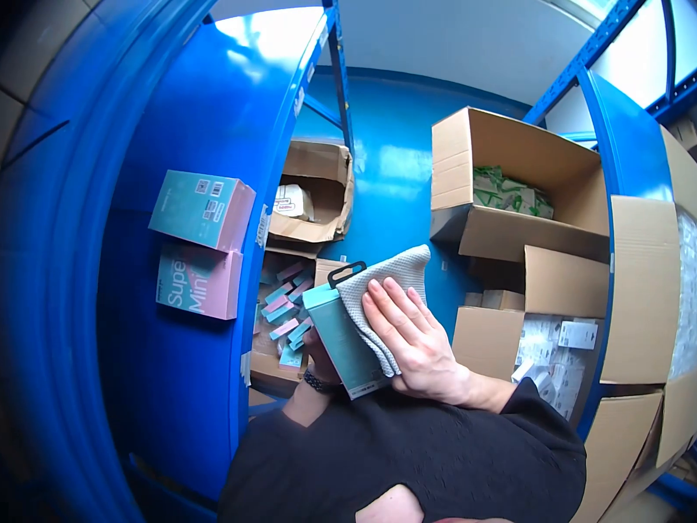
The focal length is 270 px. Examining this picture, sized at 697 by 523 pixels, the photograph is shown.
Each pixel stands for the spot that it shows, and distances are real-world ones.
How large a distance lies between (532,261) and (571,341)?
363mm

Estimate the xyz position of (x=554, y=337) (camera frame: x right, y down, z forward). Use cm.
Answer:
(80.6, 30.6, 80.4)

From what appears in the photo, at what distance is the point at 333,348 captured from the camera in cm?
30.9

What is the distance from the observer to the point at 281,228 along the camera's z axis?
128.3 centimetres

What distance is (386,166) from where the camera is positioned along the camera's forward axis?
1.53 m

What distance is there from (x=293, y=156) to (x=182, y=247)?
0.96 metres

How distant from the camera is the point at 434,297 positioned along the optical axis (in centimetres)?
151.2

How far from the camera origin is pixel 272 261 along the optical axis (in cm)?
144.3

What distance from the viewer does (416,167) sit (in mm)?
1524

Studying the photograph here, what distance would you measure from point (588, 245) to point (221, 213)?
1255 mm

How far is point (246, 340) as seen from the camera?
1.507 ft

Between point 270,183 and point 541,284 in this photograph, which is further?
point 541,284

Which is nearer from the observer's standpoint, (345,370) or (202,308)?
(345,370)

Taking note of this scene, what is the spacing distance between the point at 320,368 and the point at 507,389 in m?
0.30

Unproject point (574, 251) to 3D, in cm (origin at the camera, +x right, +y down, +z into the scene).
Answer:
(91.9, -4.0, 81.7)

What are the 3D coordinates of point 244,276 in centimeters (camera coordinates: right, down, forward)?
(-18.0, 2.7, 44.8)

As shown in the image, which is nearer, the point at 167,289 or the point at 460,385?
the point at 460,385

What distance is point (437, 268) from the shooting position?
1468mm

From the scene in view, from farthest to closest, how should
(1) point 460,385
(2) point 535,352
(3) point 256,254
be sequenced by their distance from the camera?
(2) point 535,352, (3) point 256,254, (1) point 460,385

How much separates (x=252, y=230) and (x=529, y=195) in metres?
1.51

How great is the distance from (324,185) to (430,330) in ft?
4.07

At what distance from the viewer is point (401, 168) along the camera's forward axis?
4.986 feet

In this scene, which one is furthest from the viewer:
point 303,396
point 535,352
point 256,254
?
point 535,352
